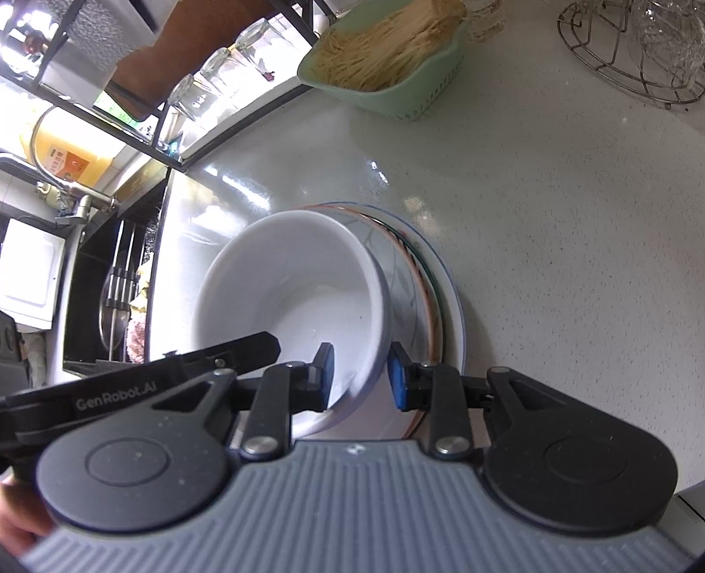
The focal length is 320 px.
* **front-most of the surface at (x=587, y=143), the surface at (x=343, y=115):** the surface at (x=587, y=143)
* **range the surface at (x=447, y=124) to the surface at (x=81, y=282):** 45 in
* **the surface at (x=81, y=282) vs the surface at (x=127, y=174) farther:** the surface at (x=81, y=282)
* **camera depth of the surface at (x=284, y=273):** 7 in
